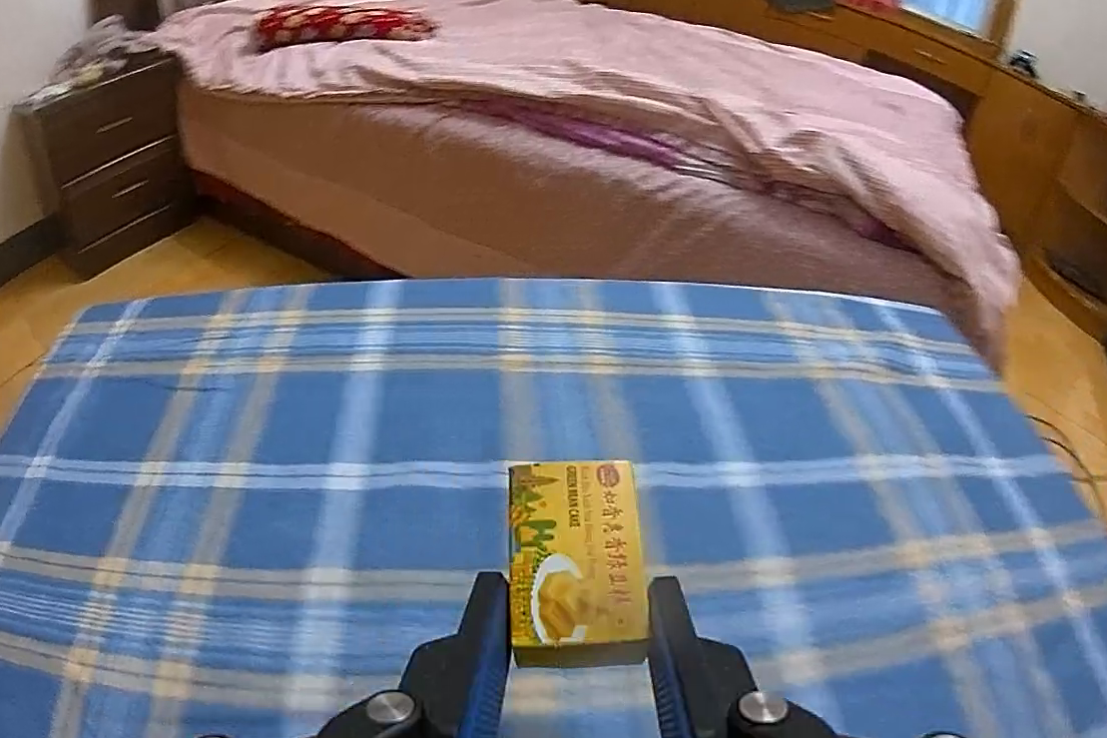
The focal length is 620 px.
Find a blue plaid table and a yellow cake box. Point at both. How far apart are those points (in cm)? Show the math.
Blue plaid table: at (214, 473), depth ~ 20.6 cm
Yellow cake box: at (576, 562), depth ~ 11.6 cm
Offset across the image ~ 14.2 cm
Depth offset = 20.6 - 11.6 = 9.0 cm
Straight-line distance = sqrt(offset across the image**2 + depth offset**2) = sqrt(14.2**2 + 9.0**2) = 16.8 cm
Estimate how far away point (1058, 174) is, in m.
1.850
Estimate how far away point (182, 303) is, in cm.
28.0
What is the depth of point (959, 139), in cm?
136.2
